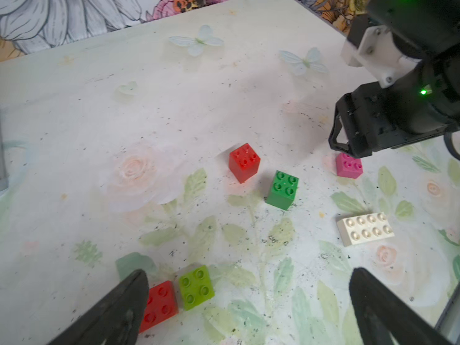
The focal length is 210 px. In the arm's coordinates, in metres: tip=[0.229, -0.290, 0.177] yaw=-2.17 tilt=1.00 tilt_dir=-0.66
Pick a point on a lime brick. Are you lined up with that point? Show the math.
Lime brick: at (196, 287)
Where the gripper would land if lowered vertically: (237, 289)
Offset right in the picture: about -0.044 m
Offset up in the picture: about 0.002 m
Picture right, in the arm's axes = (cos(yaw), sin(yaw)) = (cos(-2.17), sin(-2.17)) = (-0.564, -0.826)
Picture up, in the arm's axes = (-sin(yaw), cos(yaw)) = (0.826, -0.564)
Move = offset right * picture right + offset up * picture up = -0.044 * (-0.564, -0.826) + 0.002 * (0.826, -0.564) = (0.026, 0.035) m
New position = tip + move = (0.229, -0.290) + (0.026, 0.035) = (0.255, -0.255) m
Distance to move = sqrt(0.026^2 + 0.035^2) = 0.044 m
Lined up (within 0.02 m)? 0.044 >= 0.02, so no
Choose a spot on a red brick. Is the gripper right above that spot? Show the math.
Red brick: at (159, 306)
Where the gripper would land if lowered vertically: (237, 289)
Offset right in the picture: about -0.078 m
Offset up in the picture: about -0.014 m
Picture right, in the arm's axes = (cos(yaw), sin(yaw)) = (cos(-2.17), sin(-2.17)) = (-0.564, -0.826)
Picture up, in the arm's axes = (-sin(yaw), cos(yaw)) = (0.826, -0.564)
Move = offset right * picture right + offset up * picture up = -0.078 * (-0.564, -0.826) + (-0.014) * (0.826, -0.564) = (0.032, 0.072) m
New position = tip + move = (0.229, -0.290) + (0.032, 0.072) = (0.261, -0.218) m
Distance to move = sqrt(0.032^2 + 0.072^2) = 0.079 m
Lined up (within 0.02 m)? 0.079 >= 0.02, so no
